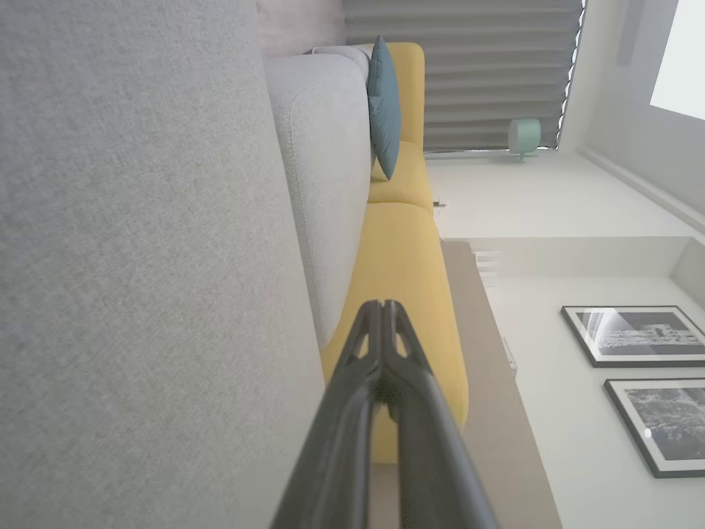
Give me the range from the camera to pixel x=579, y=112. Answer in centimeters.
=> 328.5
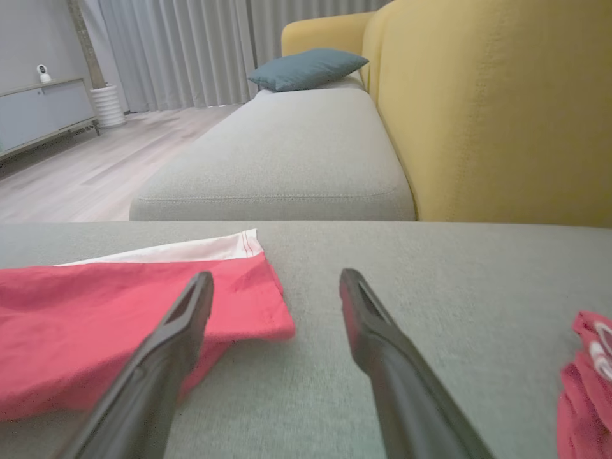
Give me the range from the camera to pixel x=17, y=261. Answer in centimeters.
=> 33.6
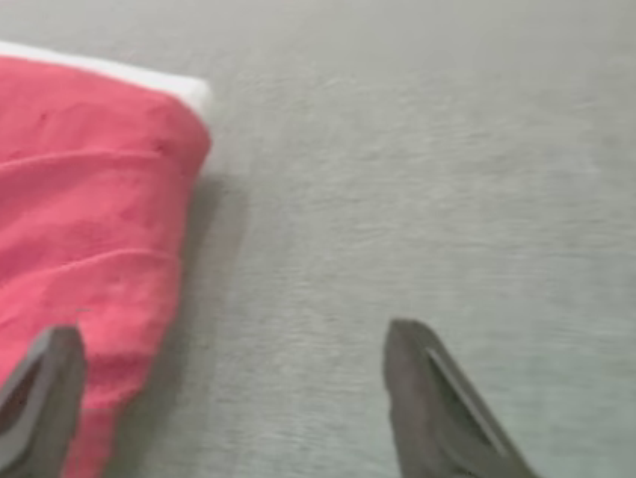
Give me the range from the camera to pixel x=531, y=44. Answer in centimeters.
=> 26.9
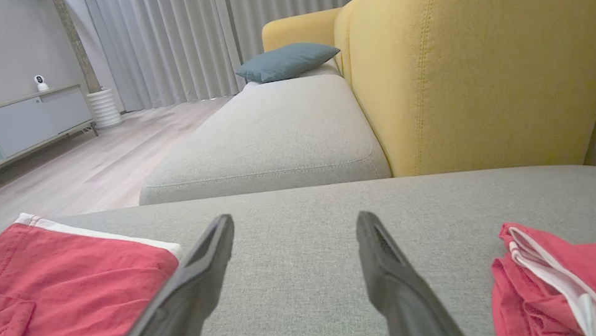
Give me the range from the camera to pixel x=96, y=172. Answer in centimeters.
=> 192.1
